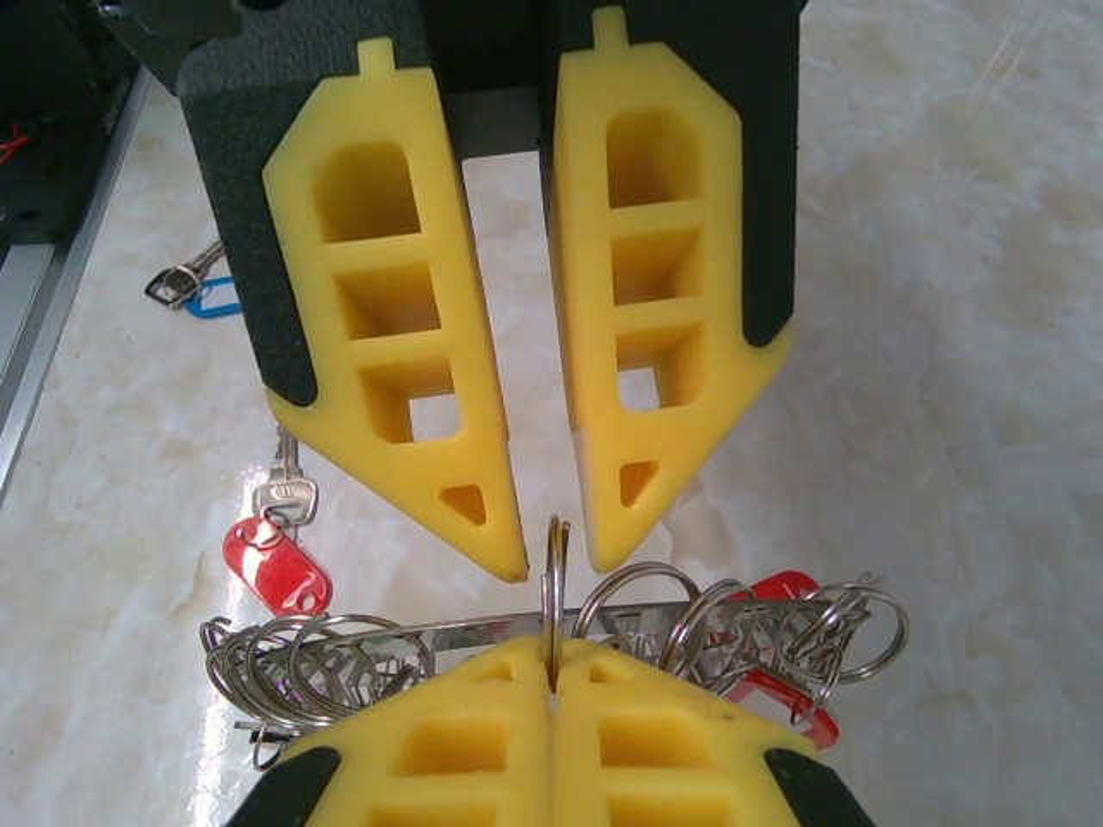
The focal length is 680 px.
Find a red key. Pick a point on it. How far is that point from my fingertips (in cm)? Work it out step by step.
Where the fingertips would meet: pixel (556, 676), depth ≈ 9.3 cm
Red key: pixel (262, 555), depth ≈ 26.0 cm
Ahead = object depth - fingertip depth = 26.0 - 9.3 = 16.7 cm
Right of the fingertips ≈ -11.2 cm
Down from the fingertips ≈ 1.7 cm
Straight-line distance = √(ahead² + right² + down²) = √(16.7² + (-11.2)² + 1.7²) = 20.2 cm
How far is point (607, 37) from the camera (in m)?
0.07
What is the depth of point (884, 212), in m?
0.35
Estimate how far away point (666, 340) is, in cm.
8.6
